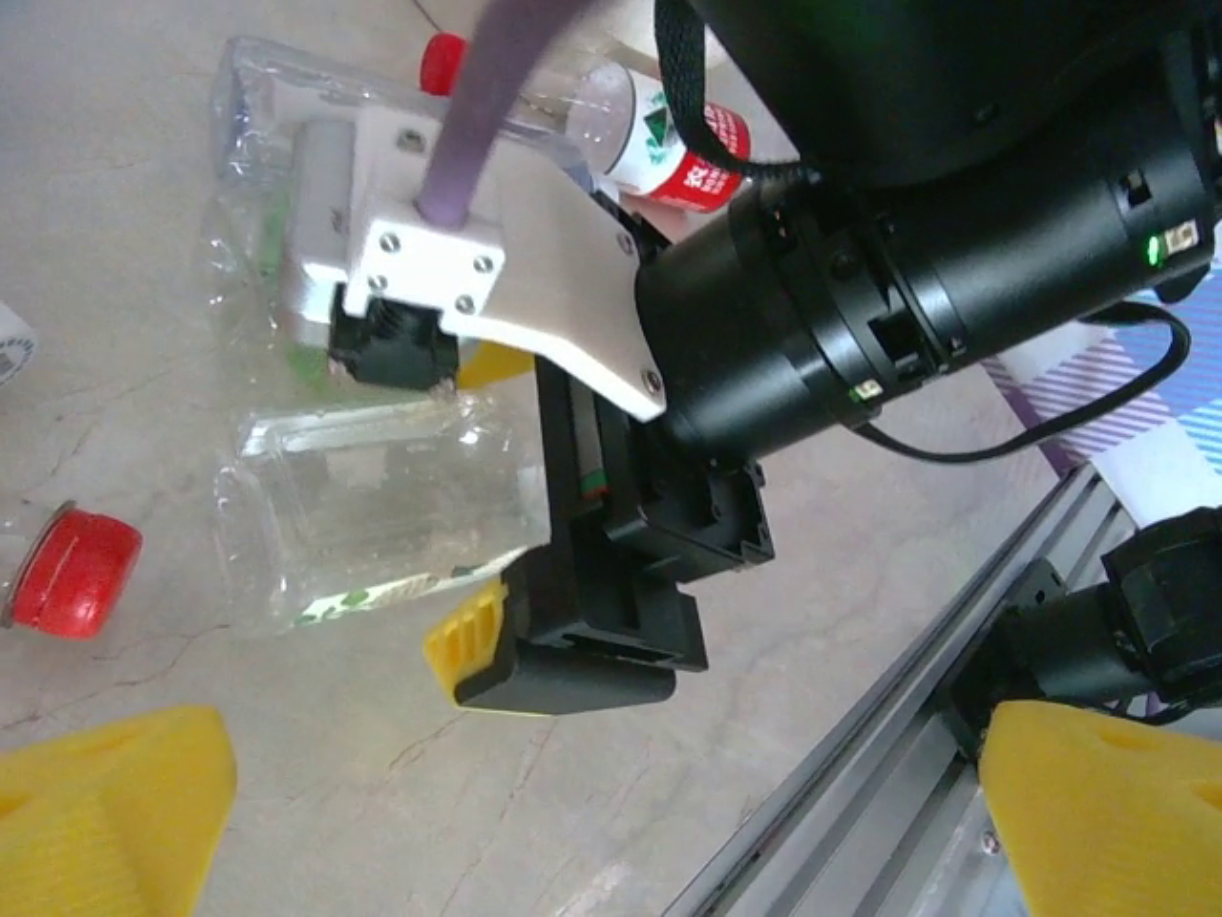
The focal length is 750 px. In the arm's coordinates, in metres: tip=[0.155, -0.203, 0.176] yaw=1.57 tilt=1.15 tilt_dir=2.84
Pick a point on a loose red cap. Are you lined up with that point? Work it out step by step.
Loose red cap: pixel (73, 570)
Spot straight below the gripper: (279, 871)
Error right in the image ≈ -0.070 m
Error up in the image ≈ 0.055 m
Image right, in the arm's axes = (cos(yaw), sin(yaw)) = (cos(1.57), sin(1.57)) = (0.001, 1.000)
Image up, in the arm's axes = (-sin(yaw), cos(yaw)) = (-1.000, 0.001)
Move = error right * image right + error up * image up = -0.070 * (0.001, 1.000) + 0.055 * (-1.000, 0.001) = (-0.055, -0.070) m
Target = tip + move = (0.155, -0.203) + (-0.055, -0.070) = (0.100, -0.273) m
Distance to move = sqrt((-0.055)^2 + (-0.070)^2) = 0.089 m
Lined up (within 0.02 m)? 0.089 >= 0.02, so no
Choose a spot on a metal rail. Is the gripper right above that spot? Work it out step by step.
Metal rail: pixel (898, 765)
Spot straight below the gripper: (279, 871)
Error right in the image ≈ 0.277 m
Error up in the image ≈ 0.058 m
Image right, in the arm's axes = (cos(yaw), sin(yaw)) = (cos(1.57), sin(1.57)) = (0.001, 1.000)
Image up, in the arm's axes = (-sin(yaw), cos(yaw)) = (-1.000, 0.001)
Move = error right * image right + error up * image up = 0.277 * (0.001, 1.000) + 0.058 * (-1.000, 0.001) = (-0.058, 0.277) m
Target = tip + move = (0.155, -0.203) + (-0.058, 0.277) = (0.097, 0.074) m
Distance to move = sqrt((-0.058)^2 + 0.277^2) = 0.283 m
Lined up (within 0.02 m)? 0.283 >= 0.02, so no
